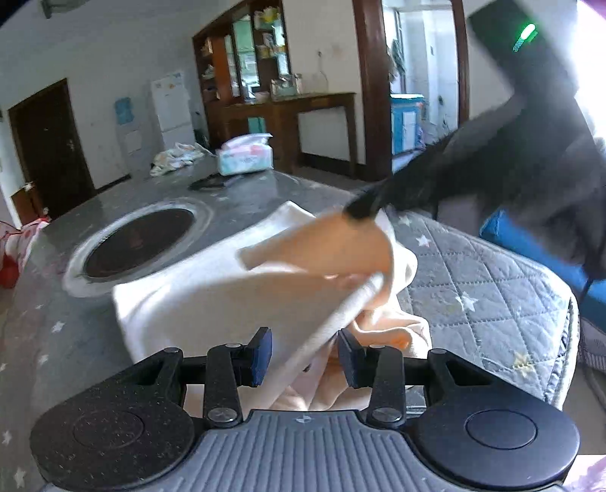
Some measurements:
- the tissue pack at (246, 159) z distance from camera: 0.58 m
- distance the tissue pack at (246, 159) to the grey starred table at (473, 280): 0.51 m
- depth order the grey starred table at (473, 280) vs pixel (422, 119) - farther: pixel (422, 119)
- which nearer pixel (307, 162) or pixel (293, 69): pixel (293, 69)
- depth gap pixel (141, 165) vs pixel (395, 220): 3.07 m
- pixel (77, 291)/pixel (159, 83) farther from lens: pixel (159, 83)
